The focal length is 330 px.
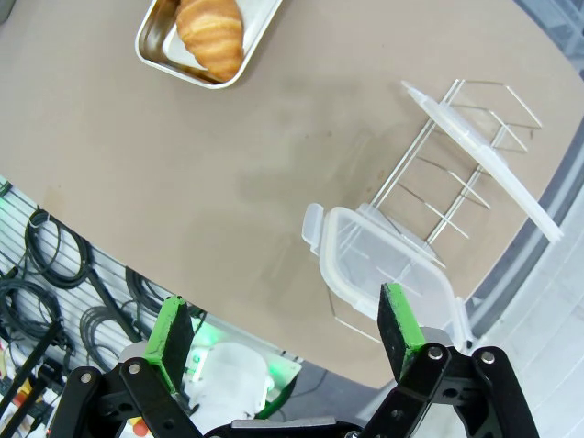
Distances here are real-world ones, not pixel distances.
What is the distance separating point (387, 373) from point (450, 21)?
0.513m

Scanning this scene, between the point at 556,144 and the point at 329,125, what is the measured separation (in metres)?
0.335

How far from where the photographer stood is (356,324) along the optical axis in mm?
450

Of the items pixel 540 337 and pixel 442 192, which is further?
pixel 540 337

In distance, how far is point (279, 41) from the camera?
1.117 ft

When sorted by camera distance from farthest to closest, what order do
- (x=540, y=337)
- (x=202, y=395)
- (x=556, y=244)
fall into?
(x=556, y=244), (x=540, y=337), (x=202, y=395)

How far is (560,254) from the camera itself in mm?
1182

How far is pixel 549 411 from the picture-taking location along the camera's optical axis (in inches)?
32.65

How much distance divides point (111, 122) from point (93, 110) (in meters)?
0.035

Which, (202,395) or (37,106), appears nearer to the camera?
(37,106)

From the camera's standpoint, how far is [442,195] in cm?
38.8

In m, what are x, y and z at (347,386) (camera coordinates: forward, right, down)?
(1.635, 0.301, 0.903)

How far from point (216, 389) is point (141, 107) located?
0.468 metres

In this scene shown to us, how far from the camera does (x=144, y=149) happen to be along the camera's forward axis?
1.257 ft

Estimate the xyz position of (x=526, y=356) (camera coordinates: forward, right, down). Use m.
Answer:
(1.097, 1.014, 0.589)

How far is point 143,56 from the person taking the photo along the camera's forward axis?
0.312m

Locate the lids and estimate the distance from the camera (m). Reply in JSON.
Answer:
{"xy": [388, 264], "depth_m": 0.410}

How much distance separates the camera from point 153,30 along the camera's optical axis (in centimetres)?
31.7
